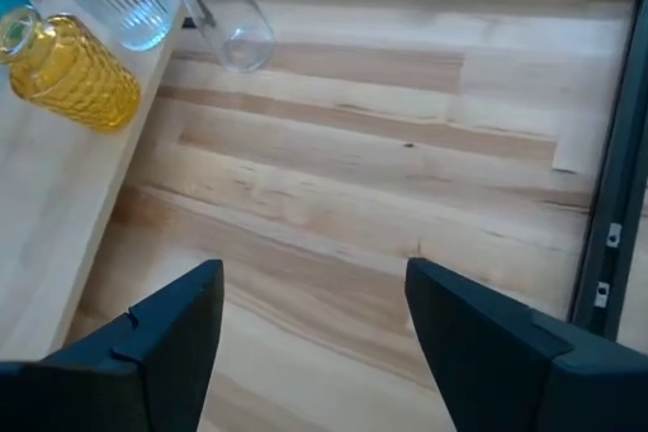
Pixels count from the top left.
> Which vertical adjustment, up or down in the camera picture, aims the jaws straight at the yellow vase? Answer in JSON.
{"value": "up"}
> Estimate how far the yellow vase sits to the left or right of the gripper tips. (Unit: m) Answer in JSON. Use signs: + is left.
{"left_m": 0.166}
> How much reach is still needed along the approach axis to get level with the yellow vase (m)? Answer in JSON.
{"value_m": 0.213}
